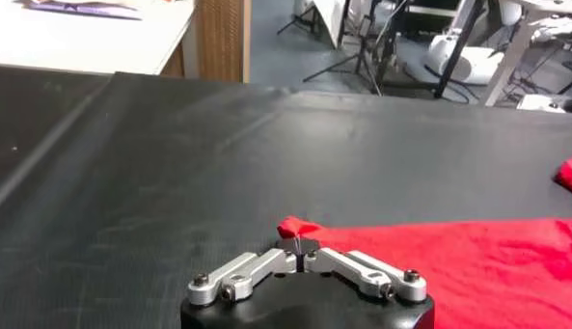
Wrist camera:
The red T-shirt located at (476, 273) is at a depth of 246 mm.
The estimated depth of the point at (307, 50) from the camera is 2774 mm.
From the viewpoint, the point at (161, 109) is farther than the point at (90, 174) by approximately 86 mm.
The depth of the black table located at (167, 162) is 284 mm.
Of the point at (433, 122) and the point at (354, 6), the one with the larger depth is the point at (354, 6).
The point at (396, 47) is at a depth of 3102 mm.
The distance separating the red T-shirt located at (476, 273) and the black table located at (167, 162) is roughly 274 mm.
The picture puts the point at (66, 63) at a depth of 420 mm.
